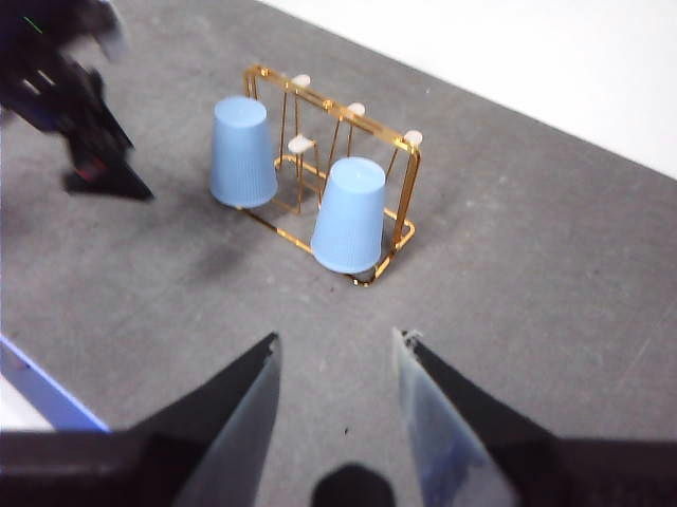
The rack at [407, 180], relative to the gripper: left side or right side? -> right
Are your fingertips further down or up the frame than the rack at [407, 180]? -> down
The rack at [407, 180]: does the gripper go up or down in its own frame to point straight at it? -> down
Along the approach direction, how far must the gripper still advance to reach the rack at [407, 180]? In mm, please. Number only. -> 378
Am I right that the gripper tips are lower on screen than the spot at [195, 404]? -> no
